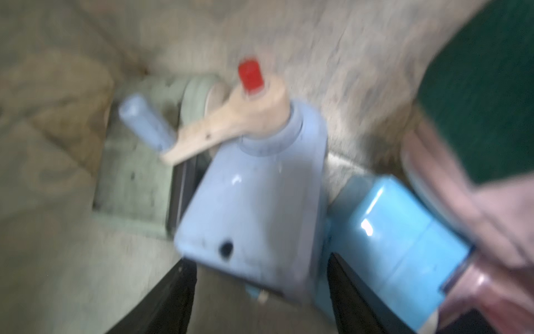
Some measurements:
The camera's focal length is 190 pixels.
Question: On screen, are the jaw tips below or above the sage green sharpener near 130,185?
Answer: below

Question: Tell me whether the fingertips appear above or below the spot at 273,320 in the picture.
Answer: above

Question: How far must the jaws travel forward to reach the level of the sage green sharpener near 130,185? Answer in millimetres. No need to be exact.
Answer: 22

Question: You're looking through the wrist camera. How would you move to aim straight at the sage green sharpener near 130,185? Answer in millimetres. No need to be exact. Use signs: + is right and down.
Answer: [-73, -33]

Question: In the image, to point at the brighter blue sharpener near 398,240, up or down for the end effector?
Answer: up

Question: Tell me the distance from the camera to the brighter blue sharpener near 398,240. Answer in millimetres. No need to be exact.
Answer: 88

